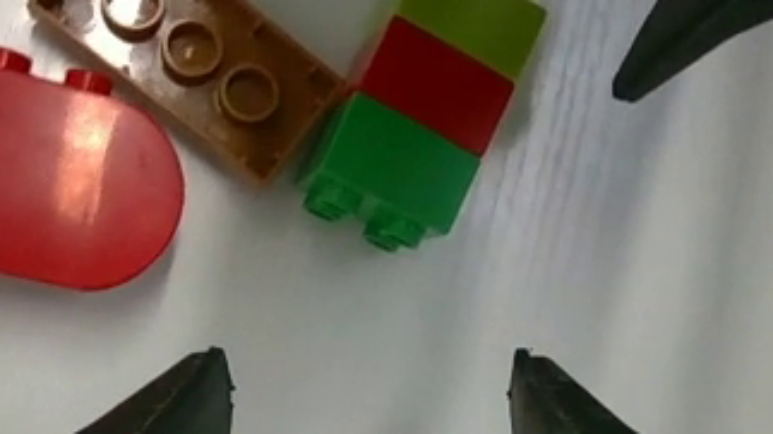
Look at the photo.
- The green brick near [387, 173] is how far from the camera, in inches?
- 8.0 inches
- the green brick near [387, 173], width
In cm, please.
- 3.3 centimeters
